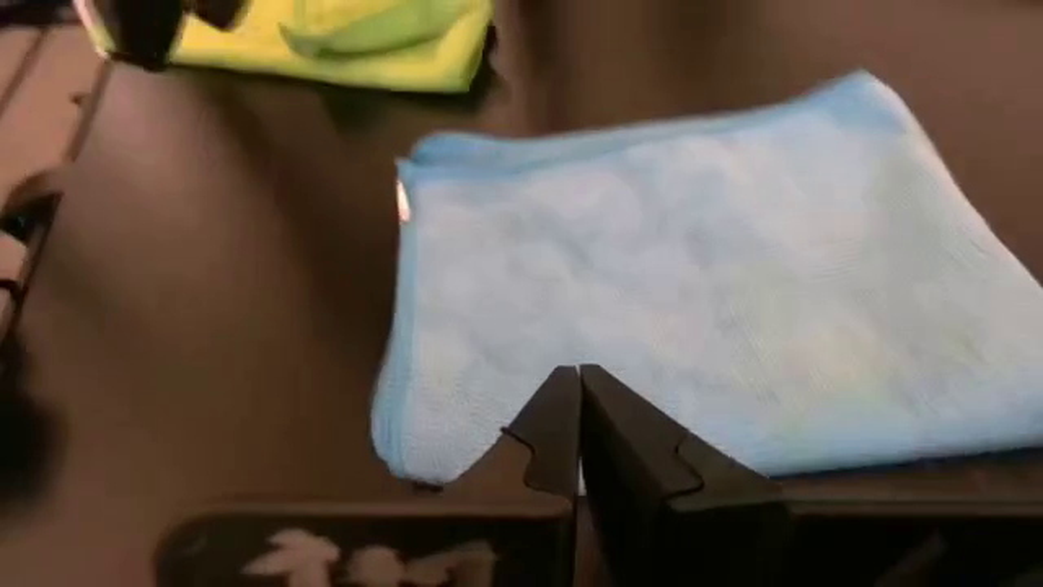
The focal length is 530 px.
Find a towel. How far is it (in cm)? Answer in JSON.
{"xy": [747, 255], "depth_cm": 18.9}
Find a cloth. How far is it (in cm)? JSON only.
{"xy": [378, 43], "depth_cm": 28.0}
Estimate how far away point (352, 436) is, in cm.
17.9
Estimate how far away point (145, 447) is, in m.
0.191
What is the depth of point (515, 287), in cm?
19.9
